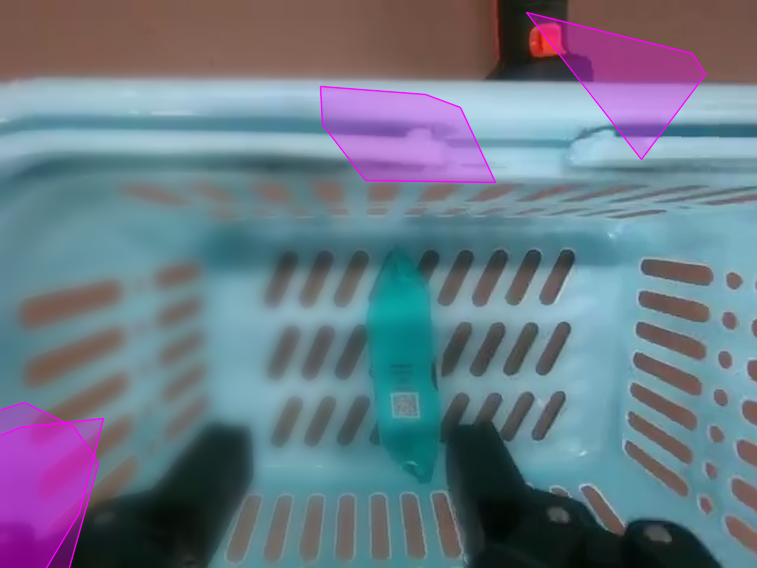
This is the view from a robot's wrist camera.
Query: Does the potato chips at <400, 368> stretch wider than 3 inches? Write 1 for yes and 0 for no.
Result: 0
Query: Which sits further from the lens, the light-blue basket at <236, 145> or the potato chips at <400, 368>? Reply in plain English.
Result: The potato chips is the more distant one.
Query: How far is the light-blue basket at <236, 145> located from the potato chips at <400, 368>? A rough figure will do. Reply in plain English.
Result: They're about 7 inches apart.
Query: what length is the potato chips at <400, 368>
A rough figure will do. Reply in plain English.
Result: 5 inches or so.
